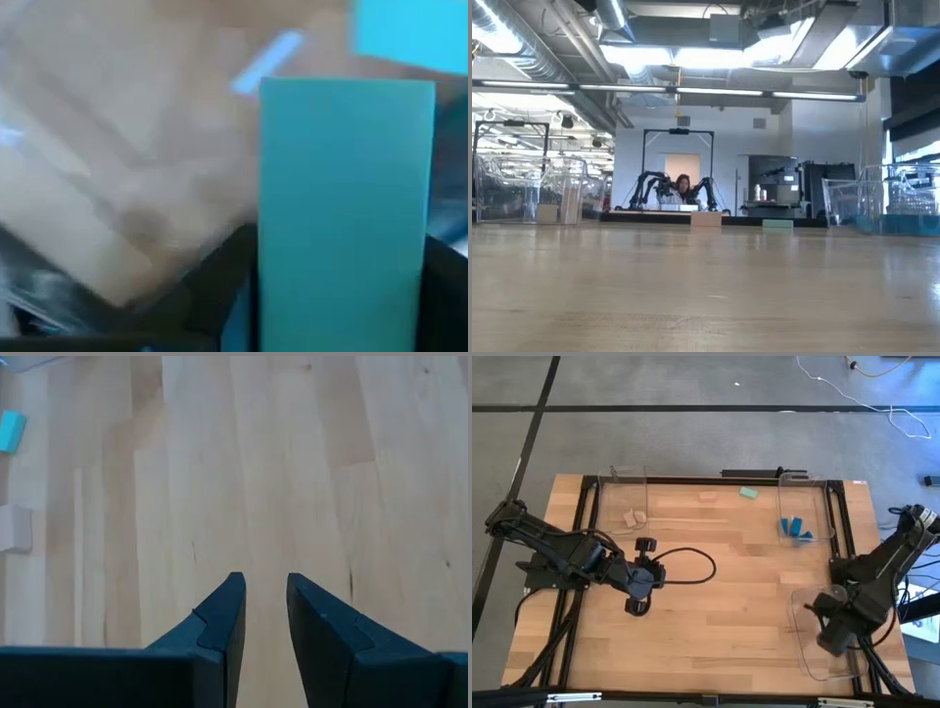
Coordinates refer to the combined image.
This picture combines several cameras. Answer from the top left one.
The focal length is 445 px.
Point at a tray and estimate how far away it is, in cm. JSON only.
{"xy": [423, 29], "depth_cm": 20.2}
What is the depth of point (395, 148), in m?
0.074
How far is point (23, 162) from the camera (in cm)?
22.3
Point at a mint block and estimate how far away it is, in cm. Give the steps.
Location: (343, 234)
Edges: (258, 240), (424, 241)
Size in pixels = sqrt((424 - 258)^2 + (241 - 240)^2) = 166 px
Physical size ≈ 2.9 cm
Distance = focal length * physical size / size in pixels = 445 * 2.9 / 166 = 7.8 cm
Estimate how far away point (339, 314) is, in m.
0.078
